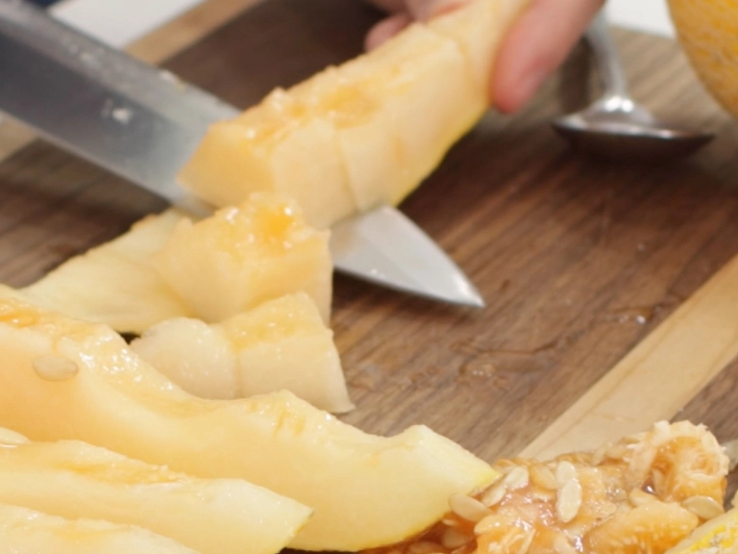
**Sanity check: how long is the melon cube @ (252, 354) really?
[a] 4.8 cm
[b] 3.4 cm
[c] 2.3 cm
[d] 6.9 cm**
[a]

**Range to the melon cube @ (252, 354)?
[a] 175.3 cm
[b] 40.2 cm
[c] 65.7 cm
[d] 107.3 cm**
[b]

